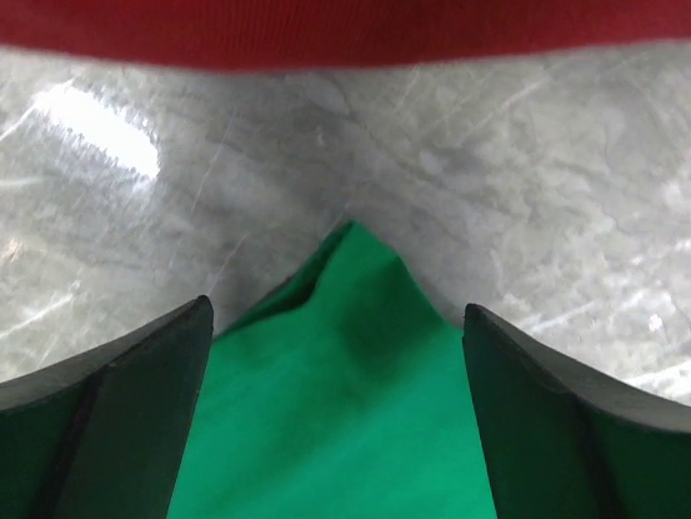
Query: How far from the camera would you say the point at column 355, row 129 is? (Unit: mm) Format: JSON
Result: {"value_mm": 149}
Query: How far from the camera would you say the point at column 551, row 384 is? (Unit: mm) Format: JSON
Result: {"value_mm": 85}
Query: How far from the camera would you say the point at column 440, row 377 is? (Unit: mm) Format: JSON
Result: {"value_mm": 192}
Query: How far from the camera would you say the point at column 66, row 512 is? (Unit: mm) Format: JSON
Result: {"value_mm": 78}
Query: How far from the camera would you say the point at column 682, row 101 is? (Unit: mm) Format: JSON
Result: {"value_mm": 158}
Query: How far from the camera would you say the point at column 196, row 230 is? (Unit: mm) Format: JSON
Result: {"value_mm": 157}
